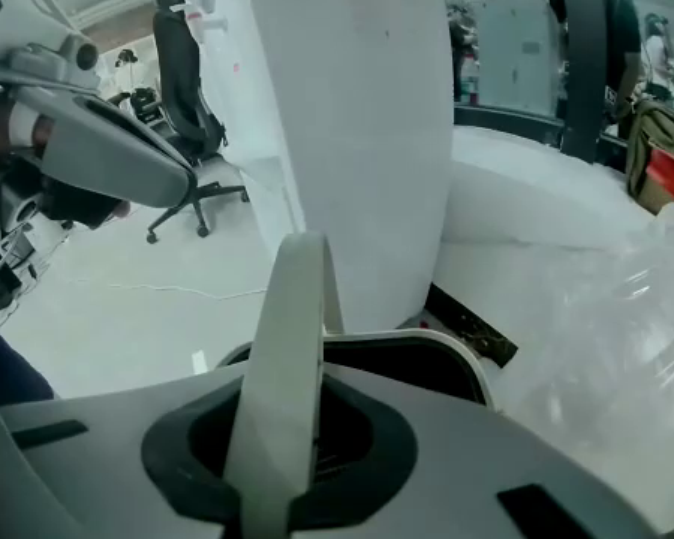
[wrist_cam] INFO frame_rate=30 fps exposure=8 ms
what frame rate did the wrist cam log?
The wrist cam logged a frame rate of 30 fps.

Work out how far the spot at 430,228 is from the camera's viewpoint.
40.5 cm

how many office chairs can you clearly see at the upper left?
Just one

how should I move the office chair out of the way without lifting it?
Push it gently by the backrest and let it roll on its casters, keeping clear of the cable on the floor.

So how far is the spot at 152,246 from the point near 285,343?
137.2 cm

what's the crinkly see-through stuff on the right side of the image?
It looks like clear plastic sheeting or a plastic bag.

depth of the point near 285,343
8.3 cm

